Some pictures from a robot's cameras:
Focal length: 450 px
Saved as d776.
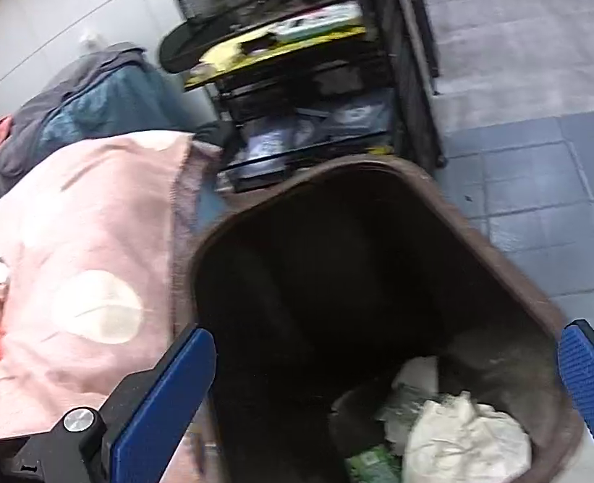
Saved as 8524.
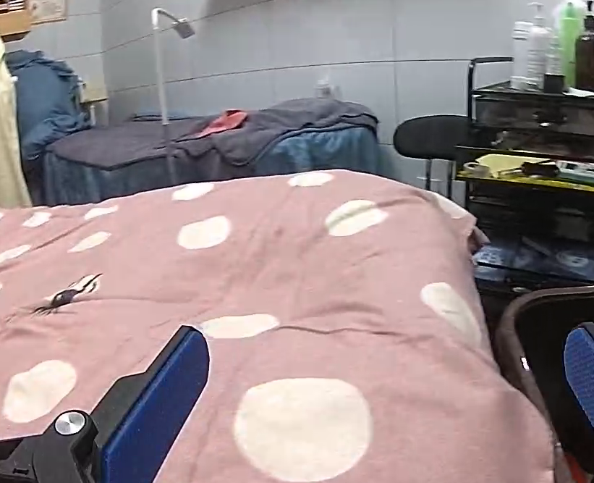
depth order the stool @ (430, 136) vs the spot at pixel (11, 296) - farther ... the stool @ (430, 136)
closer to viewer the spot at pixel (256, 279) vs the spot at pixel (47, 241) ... the spot at pixel (256, 279)
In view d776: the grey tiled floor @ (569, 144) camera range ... 120 centimetres
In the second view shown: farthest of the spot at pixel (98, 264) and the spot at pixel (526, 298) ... the spot at pixel (98, 264)
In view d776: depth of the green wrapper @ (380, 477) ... 40 centimetres
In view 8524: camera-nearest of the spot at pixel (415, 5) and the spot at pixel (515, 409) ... the spot at pixel (515, 409)
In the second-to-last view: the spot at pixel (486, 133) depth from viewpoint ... 142 centimetres
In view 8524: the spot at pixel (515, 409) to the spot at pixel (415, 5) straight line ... 139 centimetres
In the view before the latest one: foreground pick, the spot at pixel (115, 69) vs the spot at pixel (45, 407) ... the spot at pixel (45, 407)
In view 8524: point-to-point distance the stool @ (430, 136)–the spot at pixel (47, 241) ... 102 centimetres
